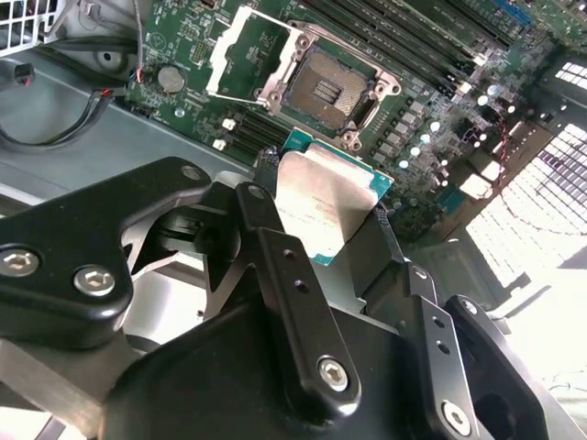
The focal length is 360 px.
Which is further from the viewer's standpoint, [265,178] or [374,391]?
[265,178]

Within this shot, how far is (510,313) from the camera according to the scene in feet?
0.81

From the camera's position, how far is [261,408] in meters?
0.06

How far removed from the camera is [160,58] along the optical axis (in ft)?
0.92

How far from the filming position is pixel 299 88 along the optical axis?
0.29 metres

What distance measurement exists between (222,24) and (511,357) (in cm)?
27.1

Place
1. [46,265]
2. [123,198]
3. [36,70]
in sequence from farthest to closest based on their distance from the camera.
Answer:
[36,70], [123,198], [46,265]

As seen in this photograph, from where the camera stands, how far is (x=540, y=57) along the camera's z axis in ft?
0.91

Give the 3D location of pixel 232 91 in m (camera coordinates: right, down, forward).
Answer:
(-0.049, -0.102, 0.294)

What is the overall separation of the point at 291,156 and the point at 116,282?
0.09 metres

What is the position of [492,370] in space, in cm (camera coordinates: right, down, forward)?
(5.6, 4.3, 10.1)

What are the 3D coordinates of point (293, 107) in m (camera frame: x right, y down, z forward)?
(0.001, -0.090, 0.298)

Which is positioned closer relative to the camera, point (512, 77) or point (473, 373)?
point (473, 373)

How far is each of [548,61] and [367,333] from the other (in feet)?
0.99

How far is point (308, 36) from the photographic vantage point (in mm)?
266

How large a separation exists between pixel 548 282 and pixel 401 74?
182 mm

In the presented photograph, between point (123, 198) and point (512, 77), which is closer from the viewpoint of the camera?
point (123, 198)

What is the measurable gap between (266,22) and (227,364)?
0.26 m

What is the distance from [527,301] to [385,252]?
0.17 meters

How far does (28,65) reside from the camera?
25.5cm

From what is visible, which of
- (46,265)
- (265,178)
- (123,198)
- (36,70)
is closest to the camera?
(46,265)

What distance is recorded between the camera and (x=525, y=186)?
0.937 feet

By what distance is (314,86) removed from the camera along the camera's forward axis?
0.941 feet
